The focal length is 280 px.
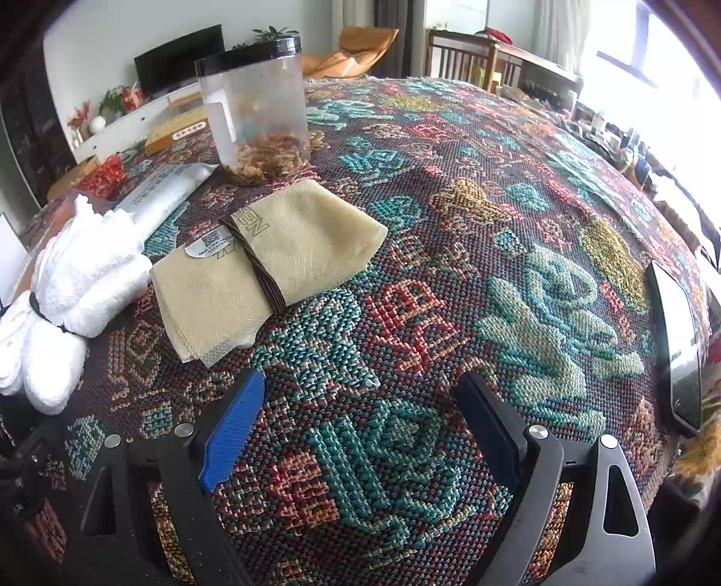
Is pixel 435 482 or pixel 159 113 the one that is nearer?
pixel 435 482

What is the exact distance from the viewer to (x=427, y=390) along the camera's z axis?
0.11 meters

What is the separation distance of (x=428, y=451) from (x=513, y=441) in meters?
0.04

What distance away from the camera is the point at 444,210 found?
17.8 cm

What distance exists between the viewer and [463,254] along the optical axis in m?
0.15

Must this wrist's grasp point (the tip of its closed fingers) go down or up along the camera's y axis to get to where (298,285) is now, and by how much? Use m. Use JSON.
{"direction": "up", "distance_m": 0.042}

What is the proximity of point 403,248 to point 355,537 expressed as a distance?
14.9 centimetres

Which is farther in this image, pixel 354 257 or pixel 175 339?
pixel 354 257

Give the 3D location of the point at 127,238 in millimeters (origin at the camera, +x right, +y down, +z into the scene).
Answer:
(-132, -34, 117)

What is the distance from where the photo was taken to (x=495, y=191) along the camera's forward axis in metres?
0.20

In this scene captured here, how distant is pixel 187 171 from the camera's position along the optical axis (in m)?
0.20

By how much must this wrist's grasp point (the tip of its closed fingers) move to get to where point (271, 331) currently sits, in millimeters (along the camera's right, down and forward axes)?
(-43, -20, 1)

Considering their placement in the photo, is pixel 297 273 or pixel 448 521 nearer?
pixel 448 521

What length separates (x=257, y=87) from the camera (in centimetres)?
14.4

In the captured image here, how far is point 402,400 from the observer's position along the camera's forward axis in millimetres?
111

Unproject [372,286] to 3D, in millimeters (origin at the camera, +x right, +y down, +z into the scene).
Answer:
(8, -6, 146)

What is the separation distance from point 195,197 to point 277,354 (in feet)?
0.57

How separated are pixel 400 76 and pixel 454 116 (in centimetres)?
233.5

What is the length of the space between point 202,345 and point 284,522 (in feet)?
0.27

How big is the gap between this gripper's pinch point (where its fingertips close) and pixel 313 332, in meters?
0.03

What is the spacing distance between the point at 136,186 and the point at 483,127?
1.498ft

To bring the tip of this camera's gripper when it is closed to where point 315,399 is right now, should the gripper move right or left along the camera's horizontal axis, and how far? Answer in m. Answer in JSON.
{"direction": "left", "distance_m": 0.019}

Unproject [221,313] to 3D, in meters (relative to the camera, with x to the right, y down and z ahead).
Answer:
(-0.059, 0.006, 0.110)

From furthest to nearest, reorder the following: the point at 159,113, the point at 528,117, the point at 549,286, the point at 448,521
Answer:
the point at 159,113, the point at 528,117, the point at 549,286, the point at 448,521

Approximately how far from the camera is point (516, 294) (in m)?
0.14

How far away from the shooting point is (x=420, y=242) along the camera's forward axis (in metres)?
0.16

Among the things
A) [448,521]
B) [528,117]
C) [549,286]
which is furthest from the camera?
[528,117]
